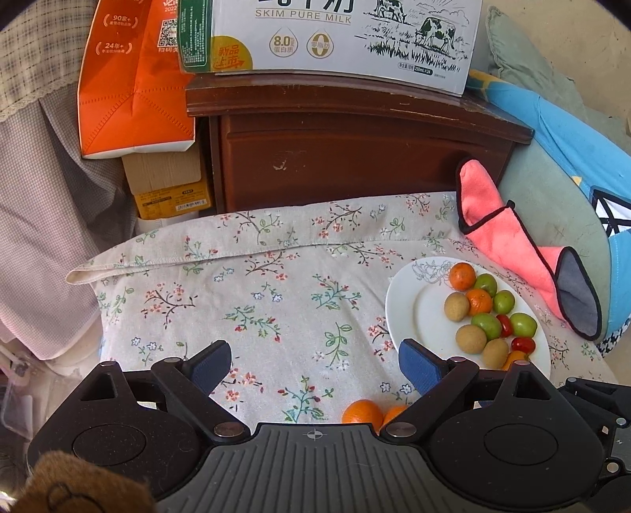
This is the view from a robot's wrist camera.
Need depth of the point at [211, 226] from the camera.
1) 48.5 centimetres
2) 30.5 centimetres
2
Need depth of the flowered cloth at [276, 292] from the camera.
1) 91.3 centimetres
2) 51.2 centimetres
3) 162.8 centimetres
4) 28.7 centimetres
4
Need depth of the point at [174, 432] from the camera.
1) 11.1 centimetres
2) 5.7 centimetres
2
Need depth of the white plate at [402, 311] from the camera.
1) 49.7 centimetres
2) 26.9 centimetres
3) 92.0 centimetres
2
Need depth of the point at [250, 247] from the camera.
1) 31.5 centimetres
2) 45.5 centimetres
1
